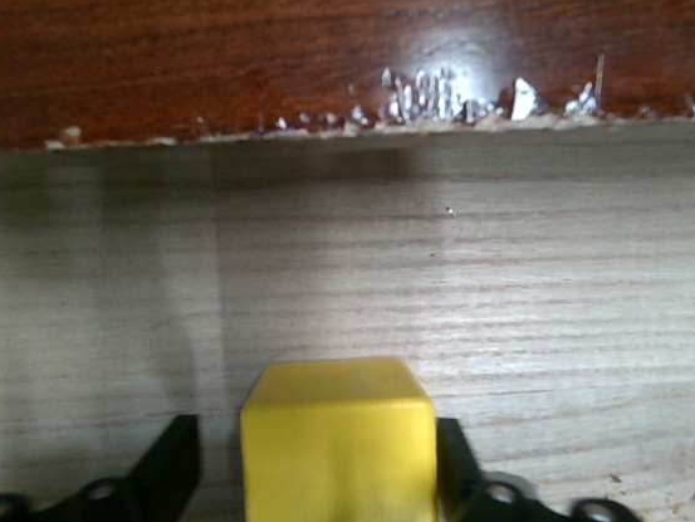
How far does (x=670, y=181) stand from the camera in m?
0.174

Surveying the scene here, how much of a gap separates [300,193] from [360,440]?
8.5 centimetres

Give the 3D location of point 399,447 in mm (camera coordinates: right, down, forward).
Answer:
(13, 47, 124)

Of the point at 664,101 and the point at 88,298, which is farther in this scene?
the point at 88,298

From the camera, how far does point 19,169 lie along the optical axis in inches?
6.45

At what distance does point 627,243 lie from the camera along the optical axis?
0.571ft

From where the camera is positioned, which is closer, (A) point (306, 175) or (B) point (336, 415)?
(B) point (336, 415)

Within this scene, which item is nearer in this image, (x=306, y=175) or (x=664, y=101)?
(x=664, y=101)

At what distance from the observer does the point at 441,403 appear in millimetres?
172

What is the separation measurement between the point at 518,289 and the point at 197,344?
11.4 centimetres

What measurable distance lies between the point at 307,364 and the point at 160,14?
0.114 m

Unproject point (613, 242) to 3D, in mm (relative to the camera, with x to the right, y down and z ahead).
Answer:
(96, -7, 174)

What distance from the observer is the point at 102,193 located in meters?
0.165

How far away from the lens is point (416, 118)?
0.277 ft

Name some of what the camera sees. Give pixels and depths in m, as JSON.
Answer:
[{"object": "bare-wood drawer floor", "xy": [451, 272], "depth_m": 0.171}, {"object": "yellow block", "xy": [338, 459], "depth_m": 0.123}]

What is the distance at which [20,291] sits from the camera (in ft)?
0.540

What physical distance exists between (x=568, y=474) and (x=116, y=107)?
18.3cm

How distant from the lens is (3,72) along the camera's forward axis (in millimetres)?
82
